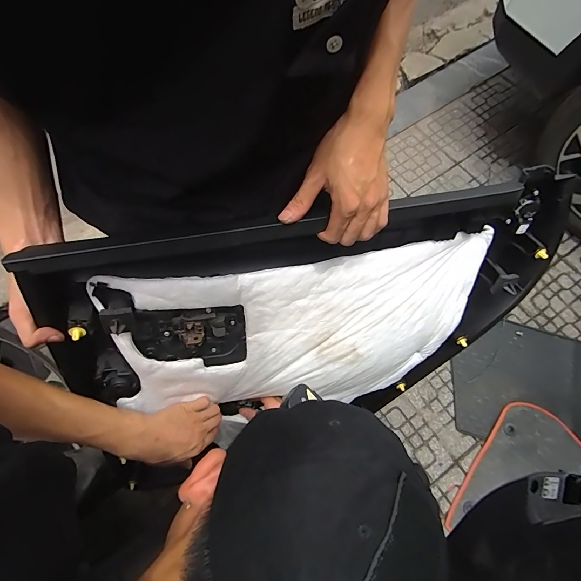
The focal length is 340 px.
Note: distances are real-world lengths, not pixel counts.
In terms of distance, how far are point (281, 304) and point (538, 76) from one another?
1.394m

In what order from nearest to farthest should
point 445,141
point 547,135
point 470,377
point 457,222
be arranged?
point 457,222
point 470,377
point 547,135
point 445,141

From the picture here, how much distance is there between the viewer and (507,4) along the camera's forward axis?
121.4cm

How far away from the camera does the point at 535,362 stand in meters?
1.232

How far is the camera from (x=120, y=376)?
1.515 ft

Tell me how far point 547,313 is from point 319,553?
1.505 meters

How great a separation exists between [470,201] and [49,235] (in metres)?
0.524

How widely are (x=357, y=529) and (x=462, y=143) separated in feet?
6.101

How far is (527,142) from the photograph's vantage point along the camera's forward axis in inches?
64.37

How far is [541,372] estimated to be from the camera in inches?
47.98

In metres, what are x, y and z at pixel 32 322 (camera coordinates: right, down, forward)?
(-0.286, 0.035, 0.368)

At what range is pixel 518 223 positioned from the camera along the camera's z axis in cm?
54.3

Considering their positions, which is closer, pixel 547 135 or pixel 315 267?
pixel 315 267

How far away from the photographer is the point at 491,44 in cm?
184.0

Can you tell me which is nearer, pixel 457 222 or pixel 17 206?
pixel 17 206

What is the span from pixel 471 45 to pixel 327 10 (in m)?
2.317

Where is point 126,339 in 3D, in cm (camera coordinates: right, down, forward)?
(-21.7, 6.5, 44.0)

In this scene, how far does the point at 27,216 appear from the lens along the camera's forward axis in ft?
1.250

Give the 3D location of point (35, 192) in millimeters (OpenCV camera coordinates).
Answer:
(-294, -113, 386)

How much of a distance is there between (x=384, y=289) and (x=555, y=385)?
3.599 ft

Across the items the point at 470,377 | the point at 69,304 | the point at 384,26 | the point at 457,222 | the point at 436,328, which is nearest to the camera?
the point at 384,26

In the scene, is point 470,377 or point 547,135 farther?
point 547,135

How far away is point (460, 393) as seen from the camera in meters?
1.203
